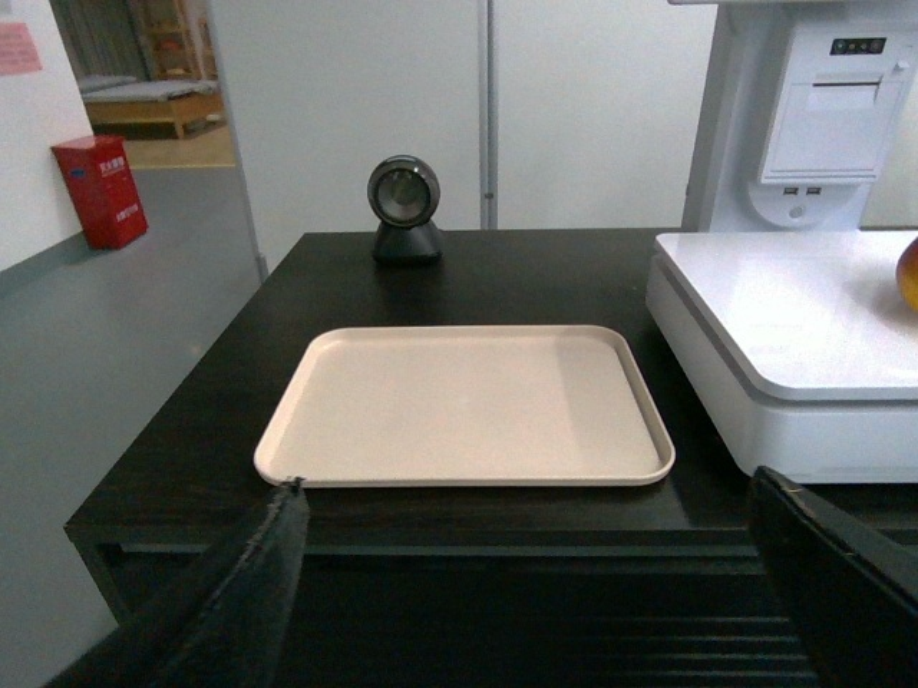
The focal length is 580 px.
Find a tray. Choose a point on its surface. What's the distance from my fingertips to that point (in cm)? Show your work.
Where the fingertips would meet: at (521, 487), depth ~ 10.0 cm
Tray: at (514, 404), depth ~ 47.9 cm
Forward = object depth - fingertip depth = 47.9 - 10.0 = 37.9 cm
Right of the fingertips ~ 2.7 cm
Down from the fingertips ~ 1.7 cm
Distance = sqrt(forward**2 + right**2 + down**2) = sqrt(37.9**2 + 2.7**2 + 1.7**2) = 38.0 cm
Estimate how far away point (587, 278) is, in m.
0.70
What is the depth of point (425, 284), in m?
0.70
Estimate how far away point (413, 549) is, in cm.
37.5
